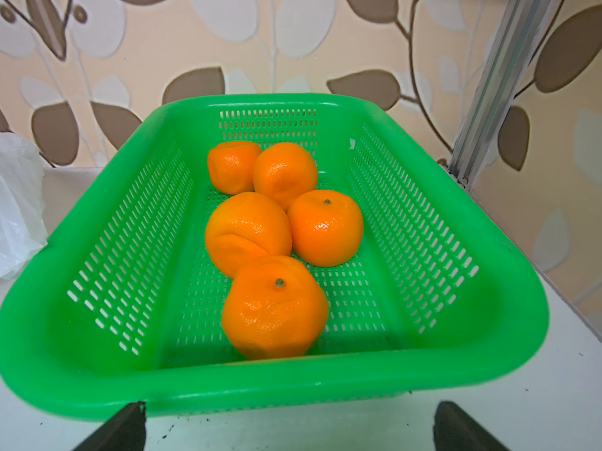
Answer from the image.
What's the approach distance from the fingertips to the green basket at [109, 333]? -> Approximately 0.079m.
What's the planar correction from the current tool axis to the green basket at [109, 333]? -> Left by 0.111m, down by 0.034m.
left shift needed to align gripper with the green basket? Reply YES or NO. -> YES.
